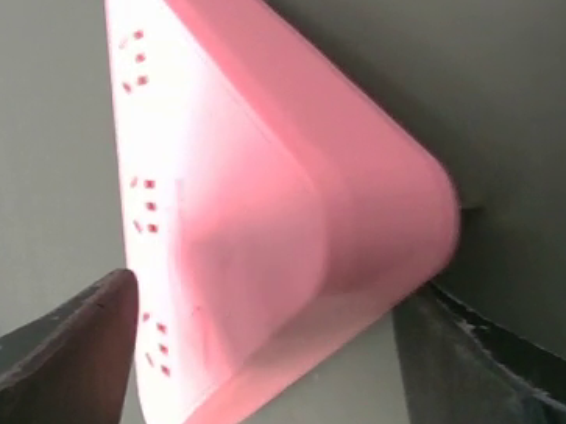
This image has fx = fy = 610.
Prompt: Distance from camera: which is greater, pixel x=454, y=257 or pixel x=378, y=214?
Response: Pixel x=454, y=257.

Prompt: Report the depth value at pixel x=504, y=340. Use mm.
Response: I'd say 100 mm.

Prompt: Tell me the distance from the viewpoint to pixel x=510, y=114. Use mm.
Response: 125 mm from the camera.

Prompt: Identify the one closer to the camera: pixel x=286, y=272 or pixel x=460, y=100.
Response: Pixel x=286, y=272, by the look of it.

Prompt: Find the real distance, not the image one, between pixel x=286, y=272 and pixel x=378, y=337. Use mm.
Response: Straight line: 57 mm.

Prompt: How far from the camera would you say pixel x=378, y=337 is (mm)?
Response: The depth is 160 mm.

